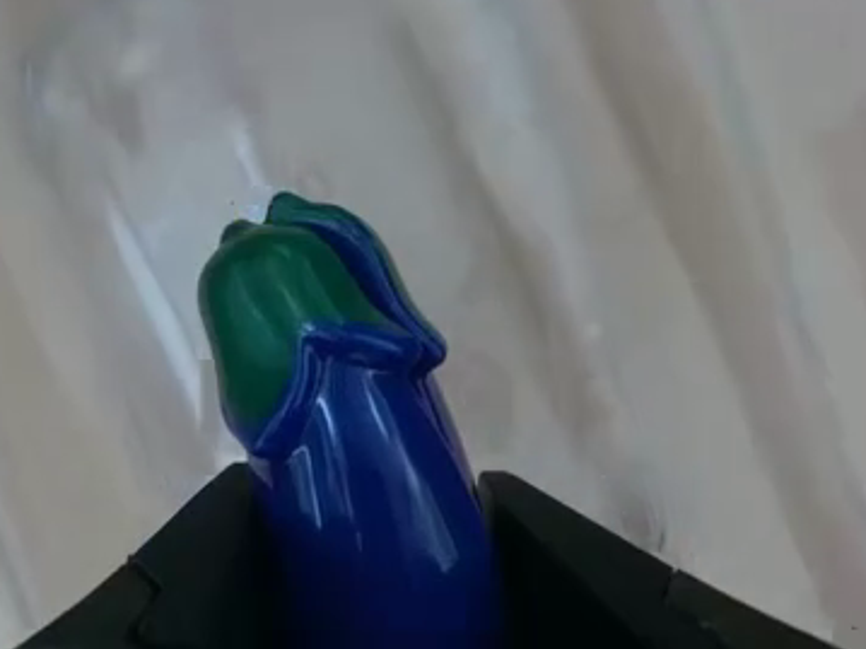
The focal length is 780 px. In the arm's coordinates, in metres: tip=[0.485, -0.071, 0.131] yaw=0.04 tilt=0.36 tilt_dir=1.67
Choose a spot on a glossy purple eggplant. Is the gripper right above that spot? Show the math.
Glossy purple eggplant: at (372, 568)
Spot straight below the gripper: (389, 512)
Gap right in the image ≈ -0.003 m
Gap up in the image ≈ -0.002 m
Image right, in the arm's axes = (cos(yaw), sin(yaw)) = (cos(0.04), sin(0.04)) = (0.999, 0.040)
Image up, in the arm's axes = (-sin(yaw), cos(yaw)) = (-0.040, 0.999)
Move = gap right × image right + gap up × image up = -0.003 × (0.999, 0.040) + (-0.002) × (-0.040, 0.999) = (-0.003, -0.002) m
New position = tip + move = (0.485, -0.071) + (-0.003, -0.002) = (0.482, -0.073) m
Distance to move = √((-0.003)² + (-0.002)²) = 0.004 m
Lined up (within 0.02 m)? 0.004 < 0.02, so yes
